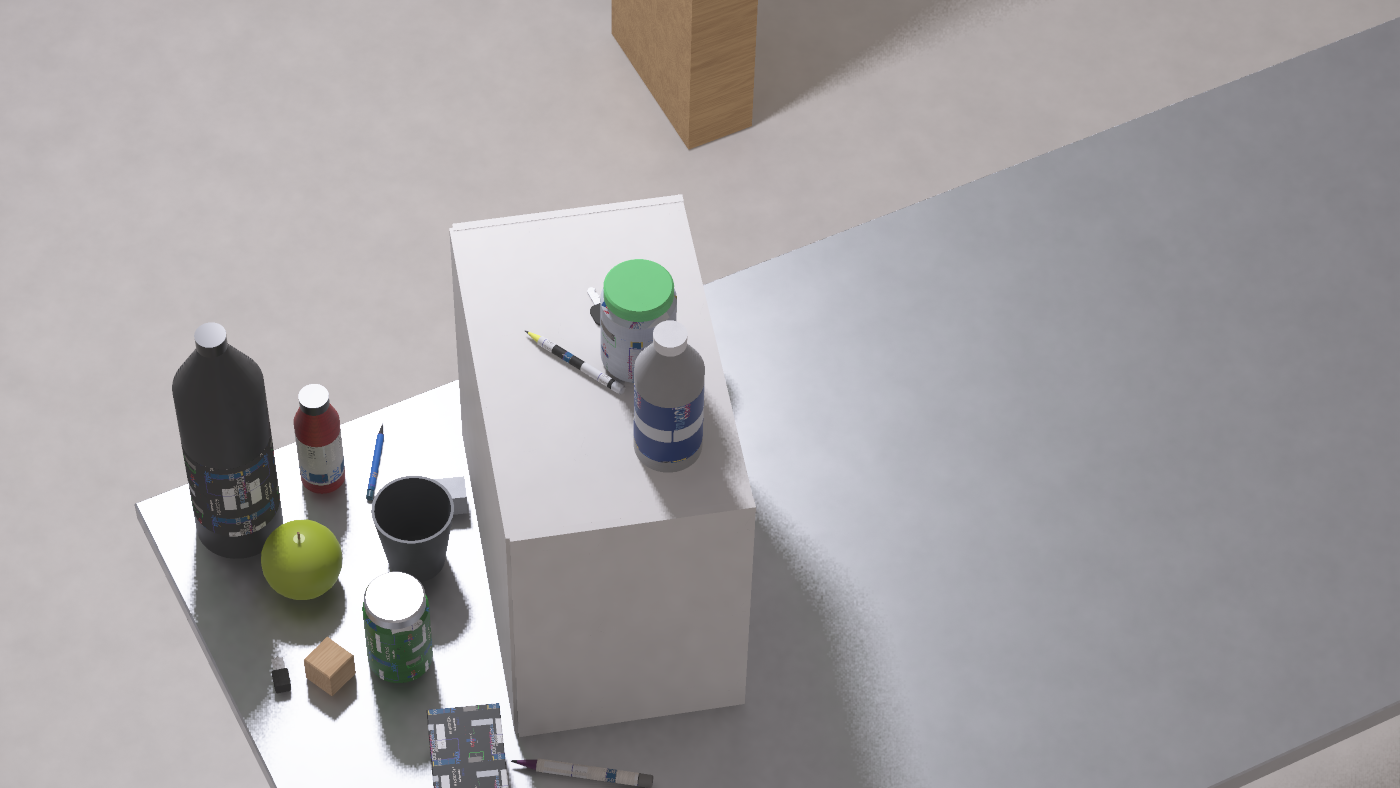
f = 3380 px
Operator: How far into the scene is the bottle at (319, 441), counting from the camera (feet)? Roughly is fine. Return JSON.
Robot: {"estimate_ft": 11}
Operator: At what distance from the camera does the plug at (280, 676) appear (feet)? Roughly is fine. Return JSON.
Robot: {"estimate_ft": 11}
Operator: Between the jar at (397, 627) and the spot at (75, 478), which is at greater depth? Return JSON.
Robot: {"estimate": "spot at (75, 478)"}
Operator: How far does the camera sit from the spot at (744, 431) (feet)? Roughly is fine. Return JSON.
Robot: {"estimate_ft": 12}
